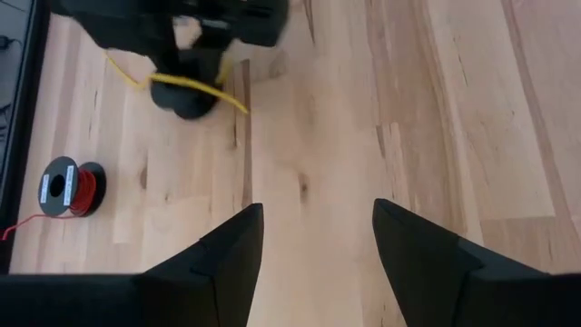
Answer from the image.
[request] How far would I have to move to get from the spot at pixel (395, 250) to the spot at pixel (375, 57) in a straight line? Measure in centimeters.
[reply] ~21.7 centimeters
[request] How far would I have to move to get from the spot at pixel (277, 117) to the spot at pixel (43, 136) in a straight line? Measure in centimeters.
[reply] ~35.8 centimeters
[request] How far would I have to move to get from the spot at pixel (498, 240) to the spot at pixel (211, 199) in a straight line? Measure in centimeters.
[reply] ~23.9 centimeters
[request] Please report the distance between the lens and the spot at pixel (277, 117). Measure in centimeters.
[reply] ~28.3 centimeters
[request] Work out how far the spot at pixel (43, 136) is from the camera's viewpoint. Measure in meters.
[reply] ~0.408 meters
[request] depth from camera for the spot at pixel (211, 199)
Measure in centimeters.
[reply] ~28.8 centimeters
